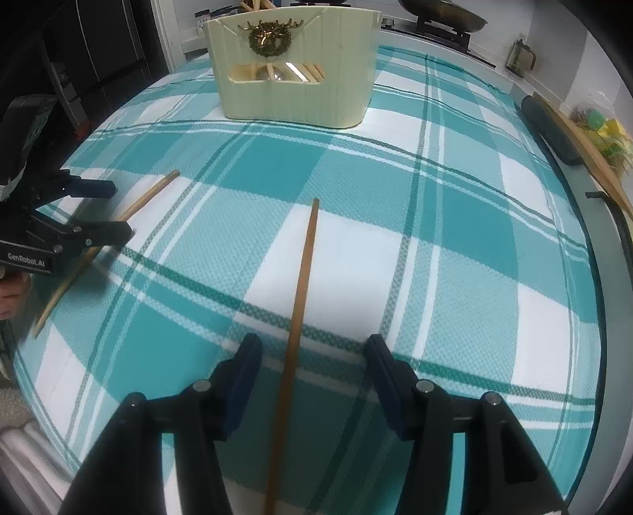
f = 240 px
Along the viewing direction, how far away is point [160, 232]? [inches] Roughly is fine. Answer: 6 in.
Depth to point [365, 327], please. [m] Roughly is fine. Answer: 0.13 m.
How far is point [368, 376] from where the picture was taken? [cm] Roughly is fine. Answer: 11 cm.
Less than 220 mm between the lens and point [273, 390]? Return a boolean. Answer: True
